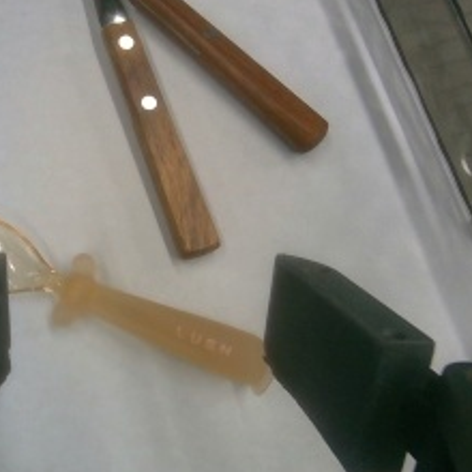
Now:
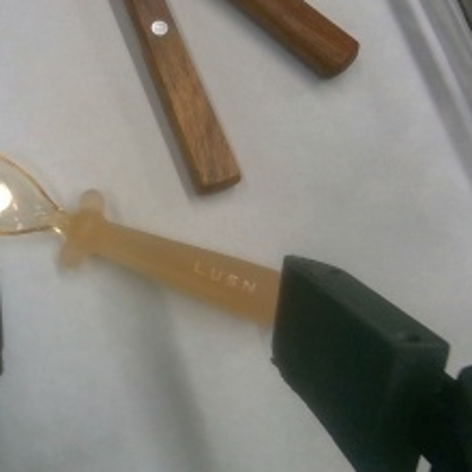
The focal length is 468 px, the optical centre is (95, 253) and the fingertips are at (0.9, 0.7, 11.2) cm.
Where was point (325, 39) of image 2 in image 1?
[297, 119]
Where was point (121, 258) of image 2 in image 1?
[109, 319]
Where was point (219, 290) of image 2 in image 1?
[198, 352]
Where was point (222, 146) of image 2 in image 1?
[203, 216]
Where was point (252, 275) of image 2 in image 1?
[228, 339]
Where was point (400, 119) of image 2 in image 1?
[363, 191]
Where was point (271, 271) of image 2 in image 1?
[245, 333]
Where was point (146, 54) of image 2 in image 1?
[137, 127]
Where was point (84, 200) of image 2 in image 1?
[76, 263]
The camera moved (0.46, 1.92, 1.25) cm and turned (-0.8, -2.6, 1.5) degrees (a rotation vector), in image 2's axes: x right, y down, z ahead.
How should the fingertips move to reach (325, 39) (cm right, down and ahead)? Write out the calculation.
Same point in image 1: (297, 119)
Lens distortion: small
Without the rotation = (297, 119) rotated by (0.8, 2.6, -1.5) degrees = (320, 103)
Shift in y = 103 - 39 = 64 px
Pixels from centre = 103 - 253 = -150 px
Depth = (focal length × move down - pixels from centre × move ahead) / shift = (468 × 1.92 - (-150) × 1.25) / 64 = (898.56 - (-187.5)) / 64 = 1086.06 / 64 = 17.0 cm
Right of the camera = (x - centre x) × depth / focal length = (325 - 95) × 17.0 / 468 = 8.4 cm
Down from the camera = (y - centre y) × depth / focal length = (39 - 253) × 17.0 / 468 = -7.8 cm
From the fingertips = (right, down, depth) - fingertips = (8.4, -7.8, 17.0) - (0.9, 0.7, 11.2) = (7.5, -8.5, 5.8) cm
Would closing now pinch that exact spot? no
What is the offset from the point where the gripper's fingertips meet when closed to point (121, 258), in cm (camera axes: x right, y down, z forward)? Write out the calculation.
Same point in image 1: (109, 319)
Lens distortion: small
Without the rotation = (109, 319) rotated by (0.8, 2.6, -1.5) degrees = (132, 312)
Shift in y = 312 - 258 = 54 px
Pixels from centre = 312 - 253 = 59 px
Depth = (focal length × move down - pixels from centre × move ahead) / shift = (468 × 1.92 - 59 × 1.25) / 54 = (898.56 - 73.75) / 54 = 824.81 / 54 = 15.3 cm
Right of the camera = (x - centre x) × depth / focal length = (121 - 95) × 15.3 / 468 = 0.8 cm
Down from the camera = (y - centre y) × depth / focal length = (258 - 253) × 15.3 / 468 = 0.2 cm
From the fingertips = (right, down, depth) - fingertips = (0.8, 0.2, 15.3) - (0.9, 0.7, 11.2) = (-0.1, -0.5, 4.1) cm
Would closing now pinch that exact spot? no
